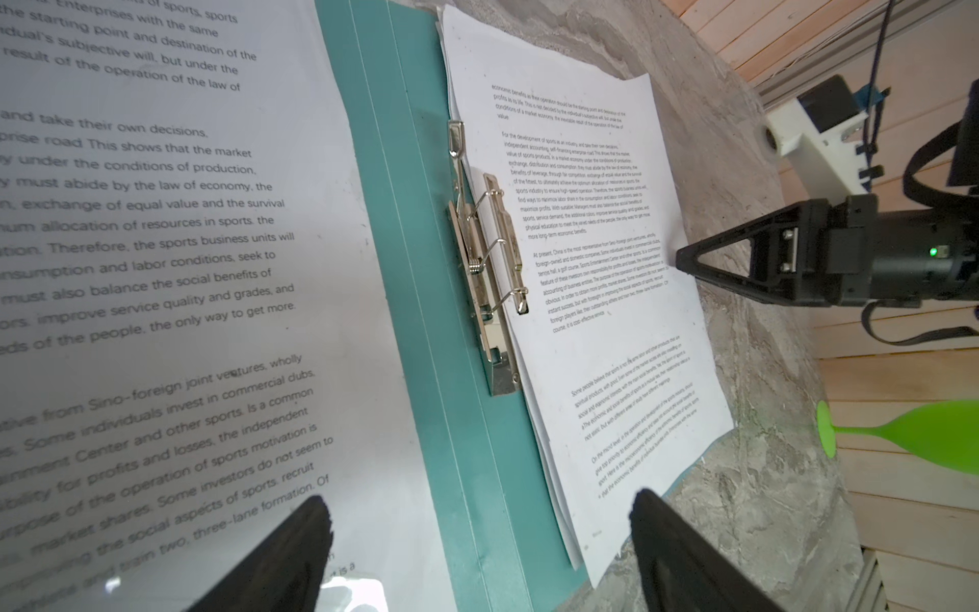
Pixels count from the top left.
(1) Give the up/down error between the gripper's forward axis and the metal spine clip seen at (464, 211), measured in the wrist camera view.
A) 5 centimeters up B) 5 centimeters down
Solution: A
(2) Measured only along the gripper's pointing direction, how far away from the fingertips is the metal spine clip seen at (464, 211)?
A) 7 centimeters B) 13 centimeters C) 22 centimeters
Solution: B
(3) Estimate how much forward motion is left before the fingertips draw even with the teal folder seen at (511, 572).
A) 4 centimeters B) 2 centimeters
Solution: A
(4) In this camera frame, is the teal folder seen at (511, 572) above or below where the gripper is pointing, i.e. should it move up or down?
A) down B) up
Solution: A
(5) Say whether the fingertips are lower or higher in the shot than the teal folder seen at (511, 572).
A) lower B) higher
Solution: B
